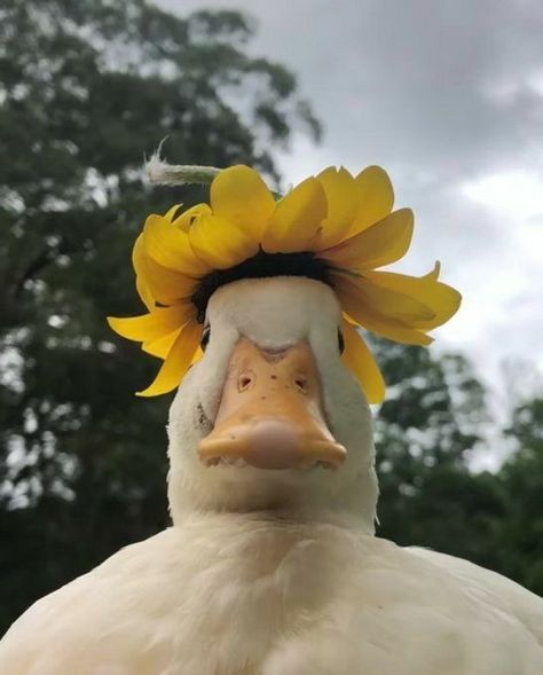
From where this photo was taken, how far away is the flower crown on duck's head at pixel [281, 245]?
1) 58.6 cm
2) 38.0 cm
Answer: 1) 58.6 cm
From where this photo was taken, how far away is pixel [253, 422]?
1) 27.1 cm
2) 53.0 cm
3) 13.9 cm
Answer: 2) 53.0 cm
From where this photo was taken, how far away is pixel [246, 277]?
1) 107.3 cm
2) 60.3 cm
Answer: 2) 60.3 cm
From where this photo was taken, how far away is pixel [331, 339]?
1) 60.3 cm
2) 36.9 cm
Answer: 1) 60.3 cm
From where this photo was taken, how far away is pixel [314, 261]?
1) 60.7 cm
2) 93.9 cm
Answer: 1) 60.7 cm
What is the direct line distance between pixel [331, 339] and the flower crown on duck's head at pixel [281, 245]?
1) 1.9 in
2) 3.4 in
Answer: 1) 1.9 in
